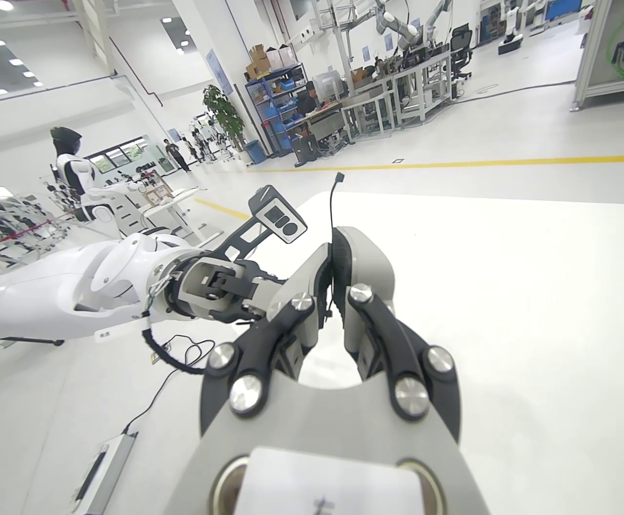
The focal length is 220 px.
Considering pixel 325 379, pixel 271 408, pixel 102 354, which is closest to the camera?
pixel 271 408

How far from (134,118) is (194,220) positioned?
14.292 feet

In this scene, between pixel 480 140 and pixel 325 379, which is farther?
pixel 480 140

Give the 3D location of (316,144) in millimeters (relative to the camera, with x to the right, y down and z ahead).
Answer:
(-259, -1715, 3852)

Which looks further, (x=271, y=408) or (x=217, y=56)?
(x=217, y=56)

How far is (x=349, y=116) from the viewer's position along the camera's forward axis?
3.897 metres

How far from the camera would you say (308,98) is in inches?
155.16

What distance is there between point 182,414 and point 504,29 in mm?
7687

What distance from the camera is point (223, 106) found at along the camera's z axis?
14.502 feet

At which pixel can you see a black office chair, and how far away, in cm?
(461,46), 371.9 cm

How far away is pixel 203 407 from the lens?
0.198 ft

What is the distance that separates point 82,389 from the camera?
144.6cm

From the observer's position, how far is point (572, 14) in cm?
415.1

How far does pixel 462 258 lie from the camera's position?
0.420m

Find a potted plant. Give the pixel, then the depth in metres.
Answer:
(221,109), 4.472 metres

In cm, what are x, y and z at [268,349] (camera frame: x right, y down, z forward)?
(-2.0, 3.5, 7.1)

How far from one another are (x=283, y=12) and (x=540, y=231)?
301.29 inches

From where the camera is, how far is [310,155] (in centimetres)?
391.9

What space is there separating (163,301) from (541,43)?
22.717 ft
